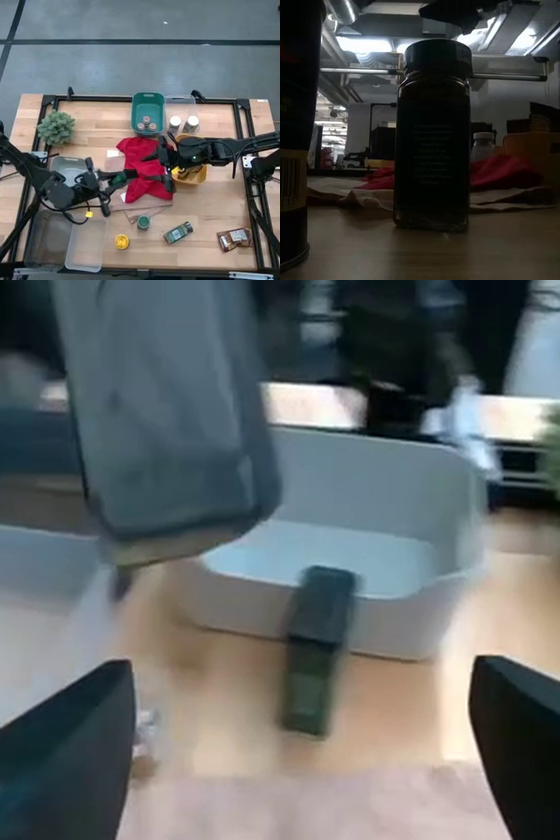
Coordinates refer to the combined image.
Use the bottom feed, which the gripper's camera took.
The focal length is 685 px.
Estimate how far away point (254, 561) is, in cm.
51.3
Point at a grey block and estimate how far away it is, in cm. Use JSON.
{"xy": [160, 381], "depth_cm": 10.4}
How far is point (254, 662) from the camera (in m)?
0.45
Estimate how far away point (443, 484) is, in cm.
50.0
